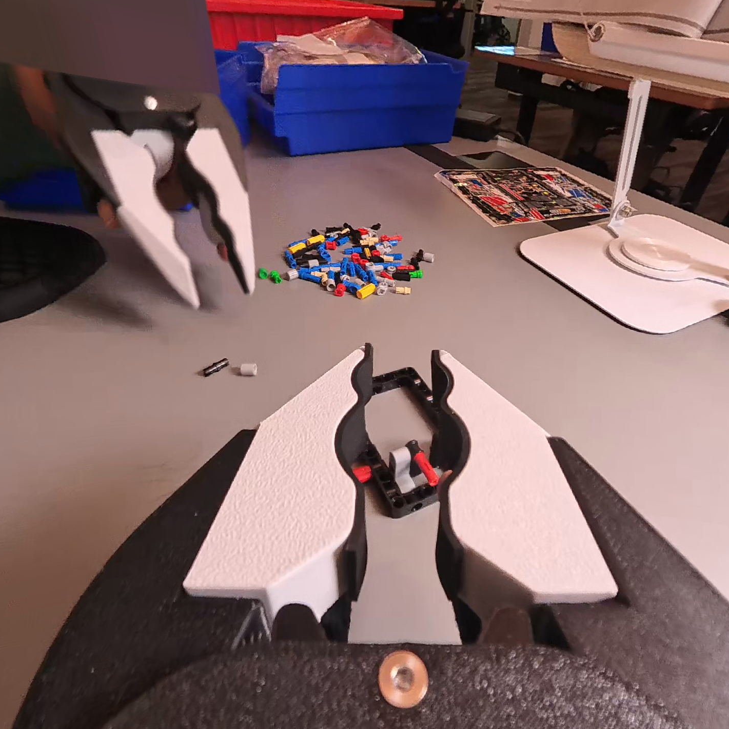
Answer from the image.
depth to the point at (567, 88):
182.2 centimetres.
farther item, the point at (308, 98) vs the point at (91, 448):
The point at (308, 98).
the point at (474, 293) to the point at (446, 489) depth separation:
26.2 centimetres.
the point at (268, 281) distance from lens:
35.6 centimetres.
range to the point at (148, 407):
25.1 centimetres.
